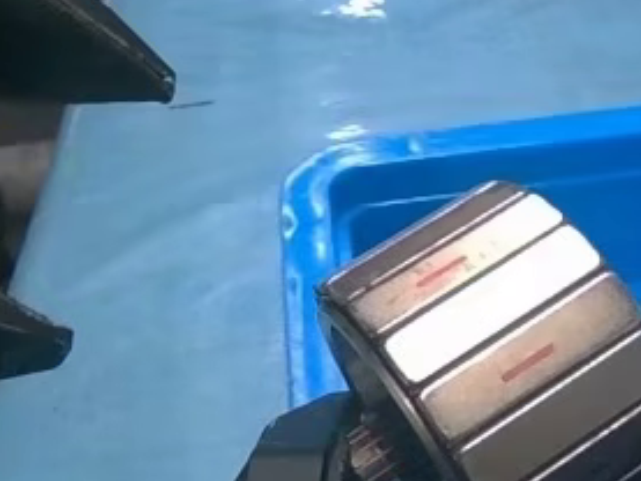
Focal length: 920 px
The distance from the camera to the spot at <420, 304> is 3.3 in.
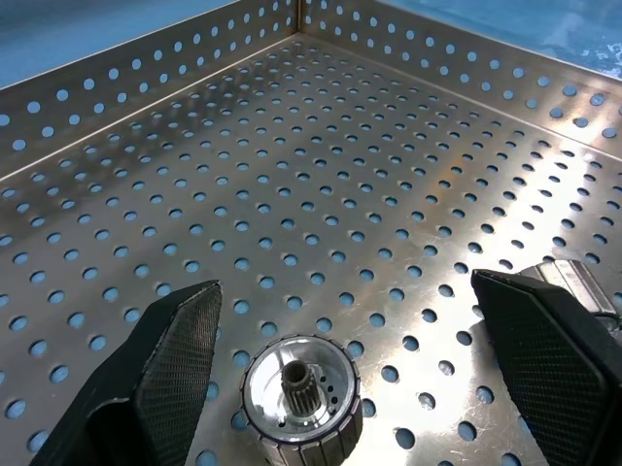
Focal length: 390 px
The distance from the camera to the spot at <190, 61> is 12.2 in.
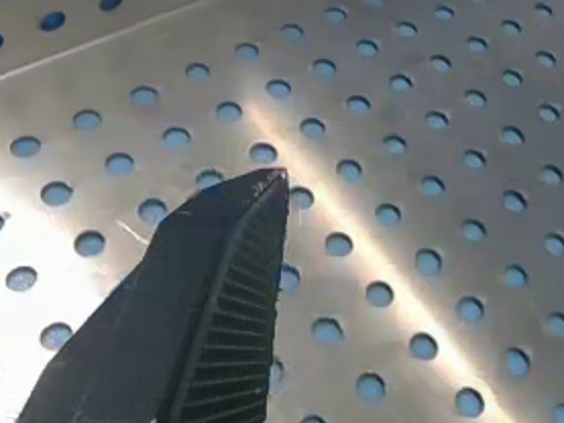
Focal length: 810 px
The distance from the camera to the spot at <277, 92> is 9.1 in.
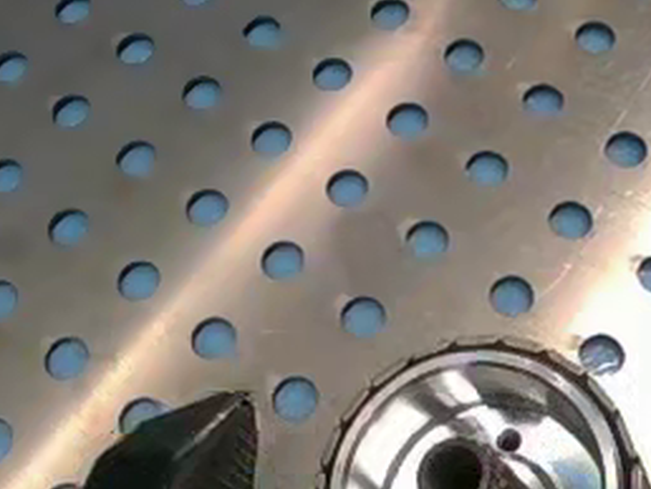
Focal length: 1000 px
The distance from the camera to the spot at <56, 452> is 6.2 in.
